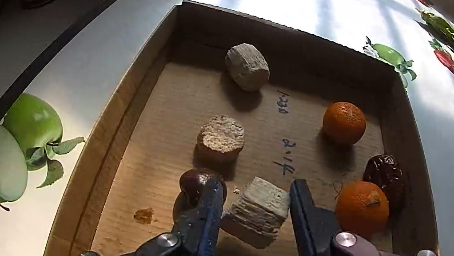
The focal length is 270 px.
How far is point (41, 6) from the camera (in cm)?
124.4
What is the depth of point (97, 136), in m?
0.129
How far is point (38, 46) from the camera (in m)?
1.079
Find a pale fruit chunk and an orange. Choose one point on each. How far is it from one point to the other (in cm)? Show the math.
Pale fruit chunk: at (256, 216), depth ≈ 11.7 cm
Orange: at (362, 204), depth ≈ 14.6 cm
Difference in the image plane ≈ 6.3 cm
Depth difference = 14.6 - 11.7 = 2.9 cm
Distance = √(difference in the image plane² + depth difference²) = √(6.3² + 2.9²) = 6.9 cm
